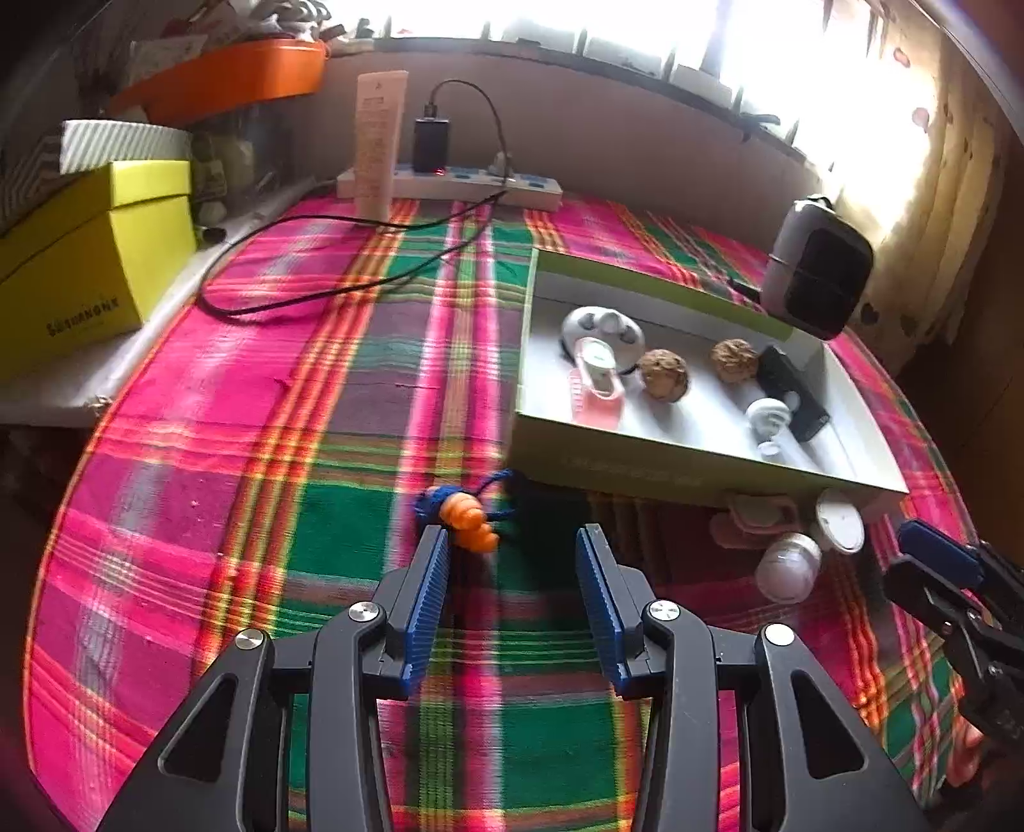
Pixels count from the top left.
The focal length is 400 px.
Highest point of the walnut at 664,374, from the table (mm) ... 26
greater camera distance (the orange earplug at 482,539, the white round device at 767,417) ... white round device
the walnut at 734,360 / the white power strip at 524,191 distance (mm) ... 298
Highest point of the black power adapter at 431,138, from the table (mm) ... 87
